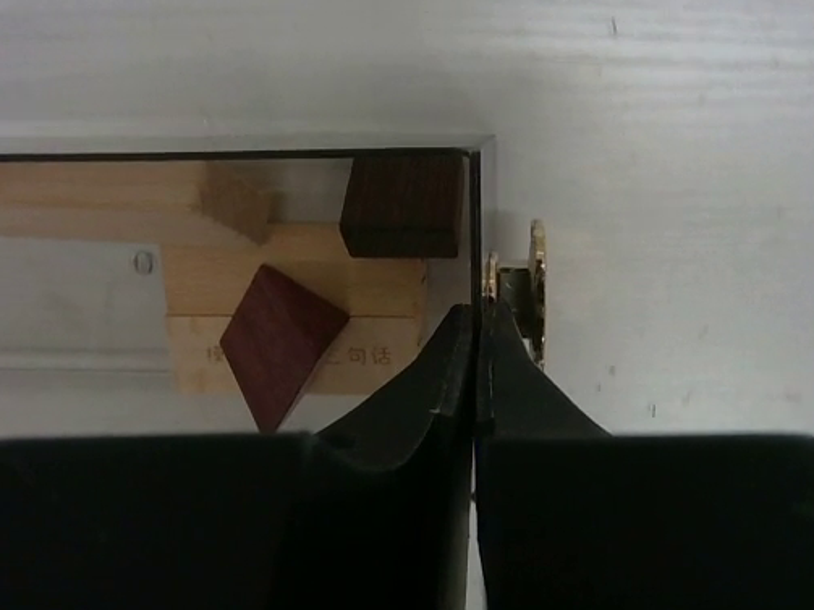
Quick check: is the end effector to the left of the dark reddish-brown block at (280, 330)?
=> No
Does shifting the gripper leftward increase its distance from the light tan wooden block at (195, 204)?
=> No
Is advancing the gripper 7 centimetres too little to take its fingertips up to the light tan wooden block at (195, 204)?
=> No
quick one: in the image, would the dark reddish-brown block at (280, 330) go down or up to get to the light tan wooden block at (195, 204)?
=> Up
